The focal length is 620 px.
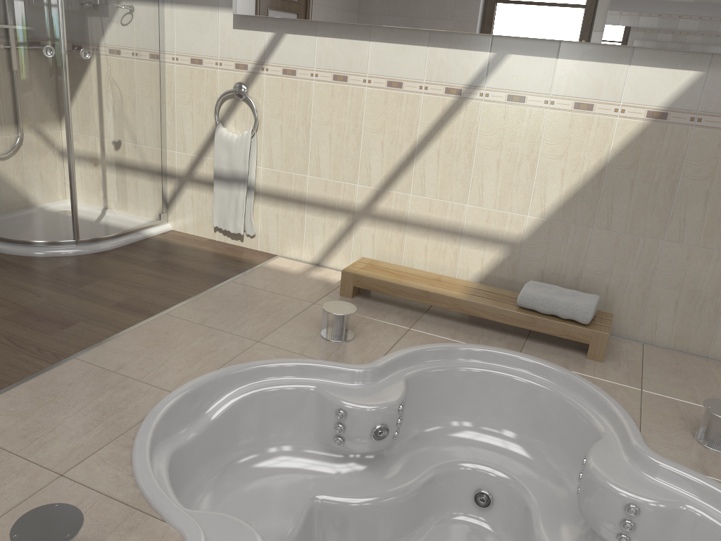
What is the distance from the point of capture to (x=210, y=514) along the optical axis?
5.66 ft

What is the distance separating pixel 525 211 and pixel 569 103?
532 millimetres

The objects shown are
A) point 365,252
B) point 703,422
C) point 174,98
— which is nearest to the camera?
point 703,422

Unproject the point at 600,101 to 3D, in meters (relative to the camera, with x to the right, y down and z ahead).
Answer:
(1.06, -0.74, 2.75)

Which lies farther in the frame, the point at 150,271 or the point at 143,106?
the point at 143,106

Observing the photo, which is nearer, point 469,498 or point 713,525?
point 713,525

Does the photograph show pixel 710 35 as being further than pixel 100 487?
Yes

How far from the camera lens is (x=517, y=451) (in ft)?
8.76

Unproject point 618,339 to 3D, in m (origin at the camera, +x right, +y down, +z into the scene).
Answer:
(1.23, 0.33, 2.97)

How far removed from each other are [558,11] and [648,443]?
5.81ft

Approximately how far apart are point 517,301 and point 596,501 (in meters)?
1.00

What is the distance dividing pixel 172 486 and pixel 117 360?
22.9 inches

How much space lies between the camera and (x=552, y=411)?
2570 mm

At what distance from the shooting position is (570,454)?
250 cm

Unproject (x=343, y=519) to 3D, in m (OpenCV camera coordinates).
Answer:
(-0.06, 0.94, 2.35)

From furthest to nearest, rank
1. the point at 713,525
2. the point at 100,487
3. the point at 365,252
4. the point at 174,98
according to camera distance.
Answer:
1. the point at 174,98
2. the point at 365,252
3. the point at 713,525
4. the point at 100,487

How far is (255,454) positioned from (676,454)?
1.52 metres

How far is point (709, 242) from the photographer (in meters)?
2.73

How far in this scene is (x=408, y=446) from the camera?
2.63m

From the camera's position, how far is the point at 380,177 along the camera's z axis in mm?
3280

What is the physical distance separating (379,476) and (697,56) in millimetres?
2138

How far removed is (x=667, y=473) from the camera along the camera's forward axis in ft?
6.64

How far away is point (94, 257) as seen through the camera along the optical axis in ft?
11.1
